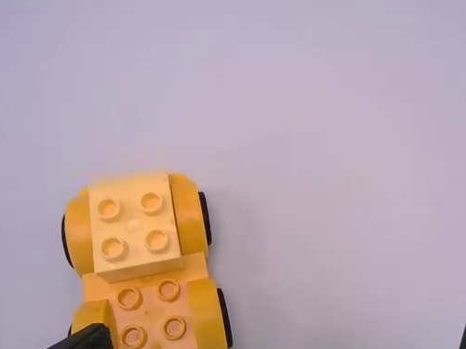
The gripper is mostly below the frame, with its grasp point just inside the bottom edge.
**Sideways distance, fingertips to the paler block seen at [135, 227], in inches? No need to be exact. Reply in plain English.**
With respect to the gripper tips, the lateral displacement of the paler block seen at [135, 227] is 2in left.

